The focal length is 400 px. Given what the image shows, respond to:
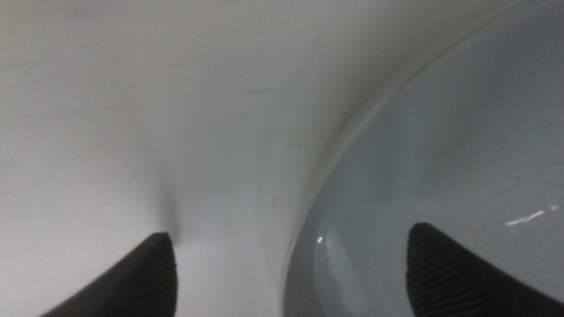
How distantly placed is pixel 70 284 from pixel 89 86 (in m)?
0.060

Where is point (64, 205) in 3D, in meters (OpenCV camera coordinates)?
(-0.059, 0.012, 0.106)

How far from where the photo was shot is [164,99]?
0.099 metres

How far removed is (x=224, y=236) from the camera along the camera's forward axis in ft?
0.388

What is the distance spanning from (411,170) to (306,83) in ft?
0.140

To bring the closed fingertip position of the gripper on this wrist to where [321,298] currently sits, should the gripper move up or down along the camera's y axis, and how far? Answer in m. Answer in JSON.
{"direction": "down", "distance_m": 0.018}

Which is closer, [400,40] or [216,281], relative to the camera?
[400,40]

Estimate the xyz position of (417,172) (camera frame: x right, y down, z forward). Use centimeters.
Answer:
(3.9, 0.3, 12.0)

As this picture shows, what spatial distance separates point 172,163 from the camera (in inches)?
4.17

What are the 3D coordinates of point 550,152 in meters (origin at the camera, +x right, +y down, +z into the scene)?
(0.083, -0.002, 0.125)

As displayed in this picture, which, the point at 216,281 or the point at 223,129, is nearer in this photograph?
the point at 223,129

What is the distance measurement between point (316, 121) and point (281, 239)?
4.0 centimetres

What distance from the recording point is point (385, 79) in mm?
105

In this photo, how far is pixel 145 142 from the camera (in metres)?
0.102

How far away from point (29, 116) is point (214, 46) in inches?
1.85

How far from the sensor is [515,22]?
10.4cm

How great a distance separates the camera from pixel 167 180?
10.8 cm

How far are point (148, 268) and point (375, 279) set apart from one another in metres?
0.077

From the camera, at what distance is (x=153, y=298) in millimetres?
101

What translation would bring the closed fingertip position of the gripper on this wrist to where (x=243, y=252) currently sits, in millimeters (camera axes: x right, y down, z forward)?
(-17, 0, 3)

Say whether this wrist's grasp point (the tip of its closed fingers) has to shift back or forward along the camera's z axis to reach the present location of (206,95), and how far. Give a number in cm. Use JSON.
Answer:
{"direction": "back", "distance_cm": 1.9}

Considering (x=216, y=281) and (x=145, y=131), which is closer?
(x=145, y=131)

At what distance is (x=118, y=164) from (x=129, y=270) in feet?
0.091

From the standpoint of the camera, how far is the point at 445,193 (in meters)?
0.125

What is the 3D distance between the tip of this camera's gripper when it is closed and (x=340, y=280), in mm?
24
